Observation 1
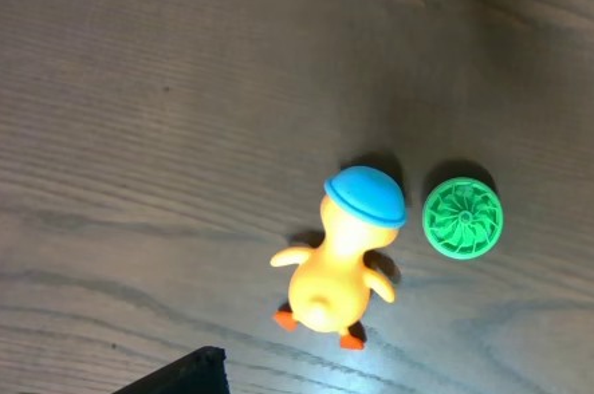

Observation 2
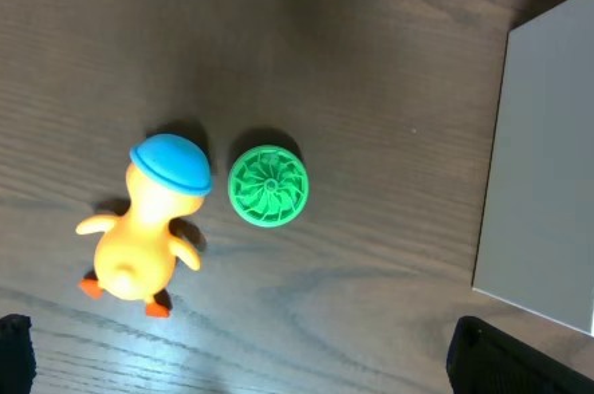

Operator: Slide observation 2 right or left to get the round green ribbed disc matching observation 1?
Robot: right
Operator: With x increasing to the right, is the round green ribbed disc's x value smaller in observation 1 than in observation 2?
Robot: no
